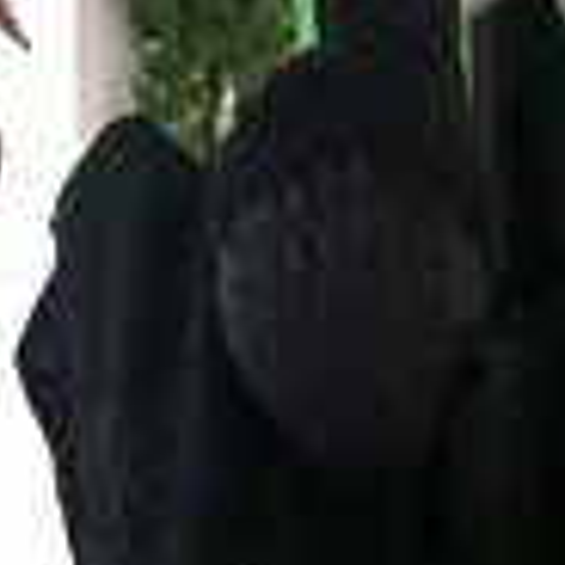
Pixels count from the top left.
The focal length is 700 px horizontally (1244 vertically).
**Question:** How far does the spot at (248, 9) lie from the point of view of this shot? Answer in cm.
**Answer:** Approximately 278.4 centimetres.

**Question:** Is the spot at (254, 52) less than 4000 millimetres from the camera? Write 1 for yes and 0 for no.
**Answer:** 1

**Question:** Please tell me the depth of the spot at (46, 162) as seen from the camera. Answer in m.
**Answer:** Approximately 2.802 metres.

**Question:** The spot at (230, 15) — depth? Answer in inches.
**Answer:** Approximately 108.2 inches.

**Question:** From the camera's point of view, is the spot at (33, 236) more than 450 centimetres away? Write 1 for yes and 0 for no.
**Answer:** 0

